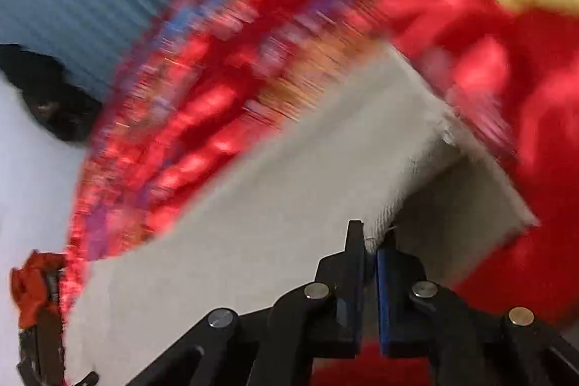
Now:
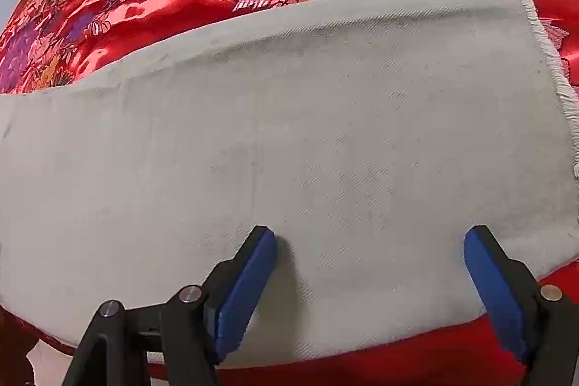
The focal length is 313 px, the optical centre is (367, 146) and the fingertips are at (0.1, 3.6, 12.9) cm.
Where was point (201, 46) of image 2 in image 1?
[228, 188]
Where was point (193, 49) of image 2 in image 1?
[224, 191]
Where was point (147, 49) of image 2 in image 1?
[202, 200]
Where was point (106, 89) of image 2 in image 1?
[184, 234]
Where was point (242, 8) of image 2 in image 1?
[248, 149]
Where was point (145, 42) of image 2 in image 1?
[199, 195]
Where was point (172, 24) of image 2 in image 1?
[209, 177]
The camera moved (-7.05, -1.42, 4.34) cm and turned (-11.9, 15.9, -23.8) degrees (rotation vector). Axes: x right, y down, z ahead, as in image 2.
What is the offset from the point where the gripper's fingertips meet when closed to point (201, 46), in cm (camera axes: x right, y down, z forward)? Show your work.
In image 1: (228, 188)
Lens distortion: noticeable, but triangulation still works here
With the camera's turn undone = (228, 188) rotated by (11.9, -15.9, 23.8) degrees = (113, 33)
Parallax in x = 113 − 201 = -88 px
Pixels from centre = 113 − 367 = -254 px
Depth = (focal length × move right − pixels from centre × move ahead) ÷ parallax = (313 × (-7.05) − (-254) × 4.34) ÷ (-88) = (-2206.65 − (-1102.36)) ÷ (-88) = -1104.29 ÷ (-88) = 12.5 cm
Right of the camera ≈ -7.7 cm
Down from the camera ≈ -4.7 cm
From the fingertips = (right, down, depth) − fingertips = (-7.7, -4.7, 12.5) − (0.1, 3.6, 12.9) = (-7.8, -8.3, -0.4) cm
Between the fingers? no
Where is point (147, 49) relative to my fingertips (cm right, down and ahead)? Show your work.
In image 1: (202, 200)
Lens distortion: too large to triangulate
Depth by eye ≈ 14.2 cm
Right of the camera ≈ -12.8 cm
Down from the camera ≈ -5.6 cm
From the fingertips = (right, down, depth) − fingertips = (-12.8, -5.6, 14.2) − (0.1, 3.6, 12.9) = (-12.9, -9.2, 1.3) cm
Between the fingers? no
